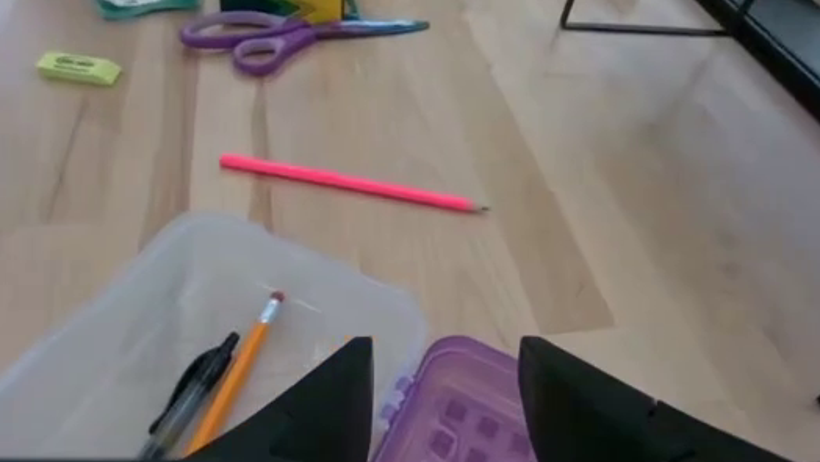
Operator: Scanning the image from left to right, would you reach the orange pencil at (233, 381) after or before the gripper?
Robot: before
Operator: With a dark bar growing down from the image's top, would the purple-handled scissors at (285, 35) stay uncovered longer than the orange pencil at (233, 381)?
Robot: no
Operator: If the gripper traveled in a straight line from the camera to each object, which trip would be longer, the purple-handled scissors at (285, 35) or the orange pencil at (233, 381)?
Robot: the purple-handled scissors
